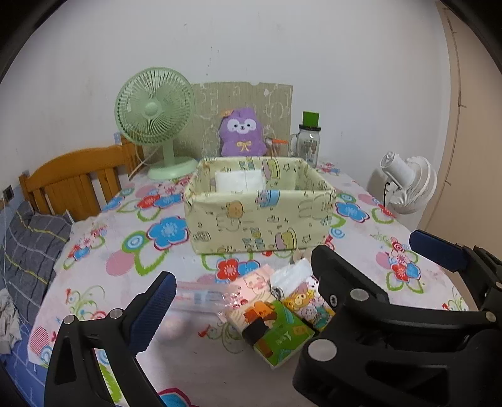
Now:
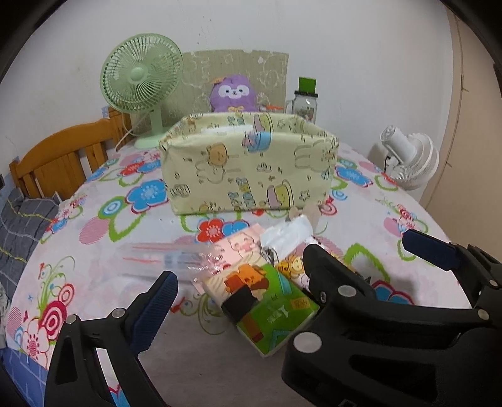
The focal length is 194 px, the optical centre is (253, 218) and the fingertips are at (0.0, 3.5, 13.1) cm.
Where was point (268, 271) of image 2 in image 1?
[276, 306]
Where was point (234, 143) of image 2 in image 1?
[249, 200]
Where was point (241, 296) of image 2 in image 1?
[257, 325]
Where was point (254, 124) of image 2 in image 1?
[263, 168]
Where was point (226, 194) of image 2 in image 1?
[241, 239]
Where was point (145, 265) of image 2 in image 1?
[178, 301]
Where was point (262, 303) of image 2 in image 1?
[272, 330]
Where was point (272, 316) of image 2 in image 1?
[279, 339]
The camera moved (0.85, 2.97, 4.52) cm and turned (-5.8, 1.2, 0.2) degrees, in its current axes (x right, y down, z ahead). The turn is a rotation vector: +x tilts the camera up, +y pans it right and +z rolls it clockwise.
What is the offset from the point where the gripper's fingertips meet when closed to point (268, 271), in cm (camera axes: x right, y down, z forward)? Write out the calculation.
Match in image 1: (276, 306)
Lens distortion: too large to triangulate
Depth by eye ≈ 14.5 cm
Right of the camera ≈ 1.2 cm
Down from the camera ≈ 4.1 cm
Offset = (right, down, depth) − fingertips = (1.2, 4.1, 14.5) − (0.0, 3.5, 13.1) = (1.2, 0.6, 1.4) cm
Would closing now pinch that exact spot? maybe
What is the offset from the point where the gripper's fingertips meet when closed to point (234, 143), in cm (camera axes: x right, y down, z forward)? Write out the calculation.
Match in image 1: (249, 200)
Lens distortion: too large to triangulate
Depth by eye ≈ 17.6 cm
Right of the camera ≈ -1.8 cm
Down from the camera ≈ -7.3 cm
Offset = (right, down, depth) − fingertips = (-1.8, -7.3, 17.6) − (0.0, 3.5, 13.1) = (-1.8, -10.8, 4.5) cm
Would closing now pinch that exact spot? no
